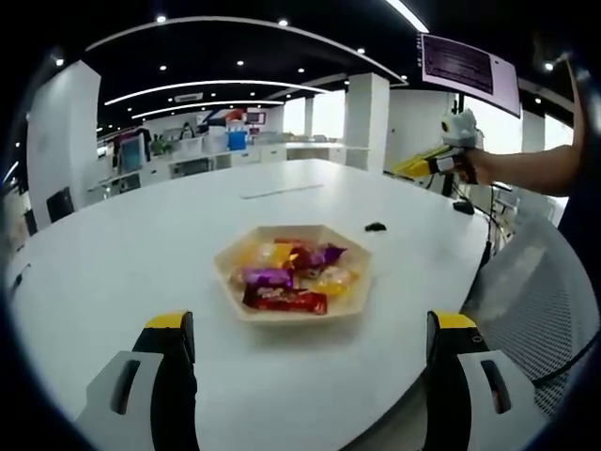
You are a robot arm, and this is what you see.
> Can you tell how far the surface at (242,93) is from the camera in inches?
205.2 inches
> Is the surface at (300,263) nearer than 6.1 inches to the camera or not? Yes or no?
no
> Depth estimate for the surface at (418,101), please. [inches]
143.5 inches
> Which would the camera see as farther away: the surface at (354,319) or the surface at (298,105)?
the surface at (298,105)
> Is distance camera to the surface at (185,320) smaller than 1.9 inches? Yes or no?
no
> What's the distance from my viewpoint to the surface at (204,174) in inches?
37.2 inches
